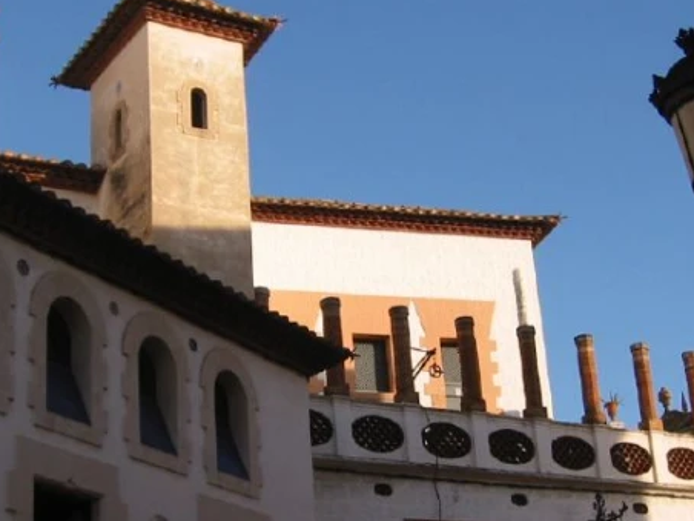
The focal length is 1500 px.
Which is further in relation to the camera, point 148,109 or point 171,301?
point 148,109

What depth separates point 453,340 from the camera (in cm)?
2643

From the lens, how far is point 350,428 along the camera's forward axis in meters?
19.7

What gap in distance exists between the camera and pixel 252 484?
52.3ft

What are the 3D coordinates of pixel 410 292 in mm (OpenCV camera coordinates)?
(1128, 571, 26488)

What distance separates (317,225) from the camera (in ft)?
85.9

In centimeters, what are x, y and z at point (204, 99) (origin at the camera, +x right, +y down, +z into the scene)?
(-213, -242, 2253)

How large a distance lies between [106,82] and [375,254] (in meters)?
5.83

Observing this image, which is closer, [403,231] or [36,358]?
[36,358]

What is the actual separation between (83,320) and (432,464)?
7.09 meters

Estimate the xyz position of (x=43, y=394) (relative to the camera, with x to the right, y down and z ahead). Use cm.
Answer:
(-270, 119, 1335)

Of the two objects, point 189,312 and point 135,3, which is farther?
point 135,3

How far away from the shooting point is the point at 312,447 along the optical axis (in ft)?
62.7

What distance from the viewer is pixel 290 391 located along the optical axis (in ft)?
57.1

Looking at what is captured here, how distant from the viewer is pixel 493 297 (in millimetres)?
26868

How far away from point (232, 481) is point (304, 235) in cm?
1082

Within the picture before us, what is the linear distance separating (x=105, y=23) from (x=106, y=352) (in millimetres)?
9784

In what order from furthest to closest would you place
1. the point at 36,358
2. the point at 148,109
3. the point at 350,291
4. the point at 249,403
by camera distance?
the point at 350,291, the point at 148,109, the point at 249,403, the point at 36,358

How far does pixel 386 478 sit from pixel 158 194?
5.14 metres

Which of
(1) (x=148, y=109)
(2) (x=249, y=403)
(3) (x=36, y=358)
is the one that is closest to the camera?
(3) (x=36, y=358)

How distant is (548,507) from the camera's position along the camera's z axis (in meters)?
20.8

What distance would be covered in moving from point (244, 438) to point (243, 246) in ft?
17.7

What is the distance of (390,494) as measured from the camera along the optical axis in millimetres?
19634
